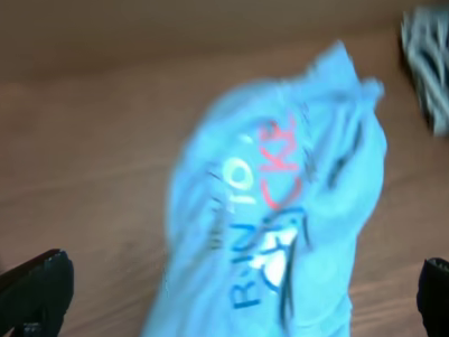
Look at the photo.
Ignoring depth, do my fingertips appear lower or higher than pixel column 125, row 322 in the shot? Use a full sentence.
The fingertips are higher in the shot.
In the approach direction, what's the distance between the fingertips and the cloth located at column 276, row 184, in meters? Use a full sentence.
Projected onto the approach axis, the distance from the fingertips to the cloth located at column 276, row 184 comes to 0.330 m.
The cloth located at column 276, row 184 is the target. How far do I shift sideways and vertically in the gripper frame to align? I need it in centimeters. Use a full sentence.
In the tool frame, pointing the fingers straight at the cloth located at column 276, row 184 calls for a shift of 3.5 cm to the right and 18.4 cm down.
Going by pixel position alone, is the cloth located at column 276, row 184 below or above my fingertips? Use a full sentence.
In the 2D image, the cloth located at column 276, row 184 is above the fingertips.
